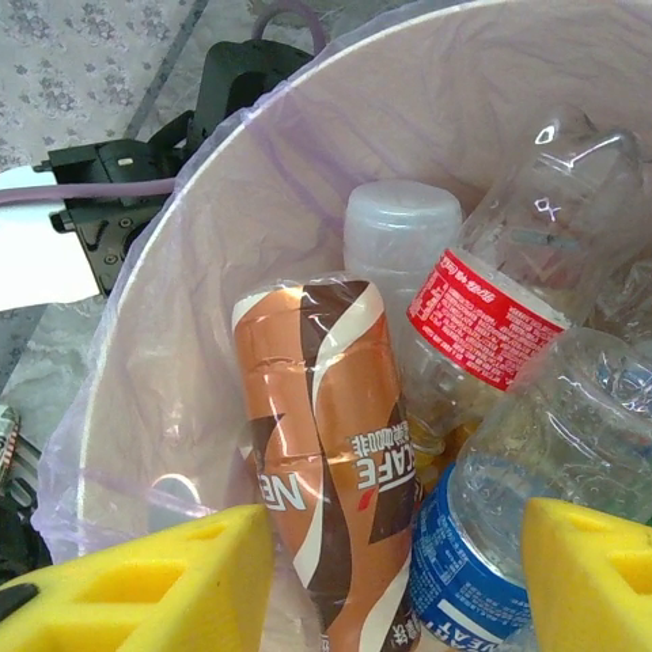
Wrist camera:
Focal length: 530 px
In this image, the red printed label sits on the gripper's right.
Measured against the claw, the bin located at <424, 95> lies right.
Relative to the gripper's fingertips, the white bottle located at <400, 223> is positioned 3 millimeters right, 15 millimeters up and 156 millimeters forward.
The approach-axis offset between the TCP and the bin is 160 millimeters.
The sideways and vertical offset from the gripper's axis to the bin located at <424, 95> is 13 millimeters right and 65 millimeters up.
